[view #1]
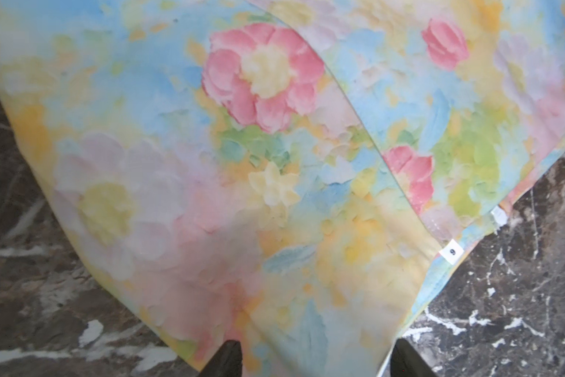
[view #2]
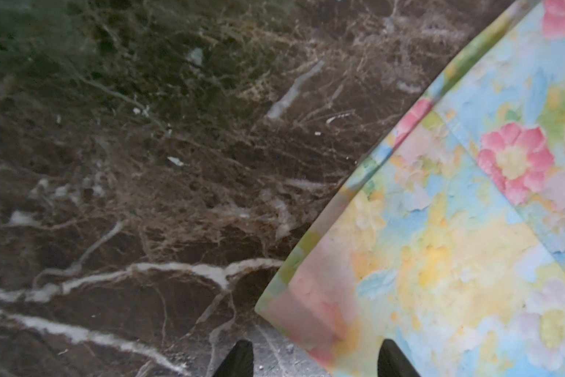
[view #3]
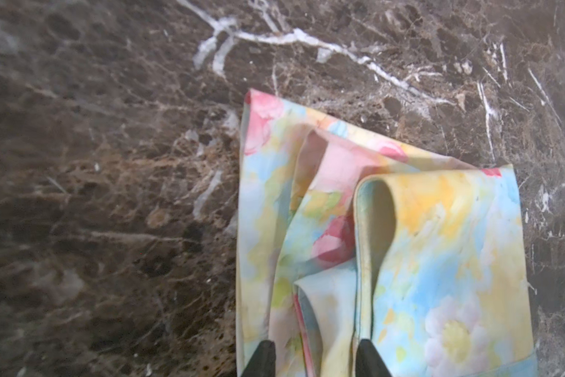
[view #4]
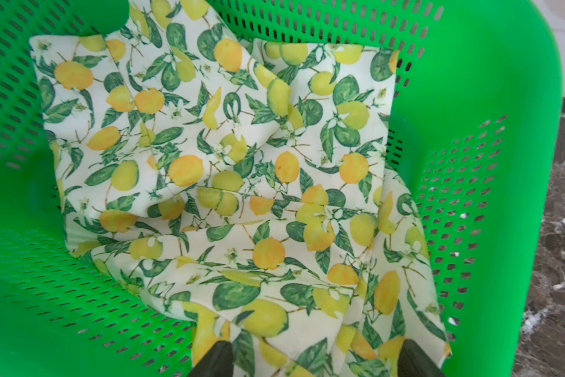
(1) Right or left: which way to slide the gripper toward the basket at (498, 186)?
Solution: Right
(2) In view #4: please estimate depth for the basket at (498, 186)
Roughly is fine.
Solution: 0.13 meters
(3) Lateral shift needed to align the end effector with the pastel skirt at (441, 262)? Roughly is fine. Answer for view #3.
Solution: Right by 0.07 meters
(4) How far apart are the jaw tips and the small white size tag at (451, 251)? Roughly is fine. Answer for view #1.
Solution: 0.09 meters
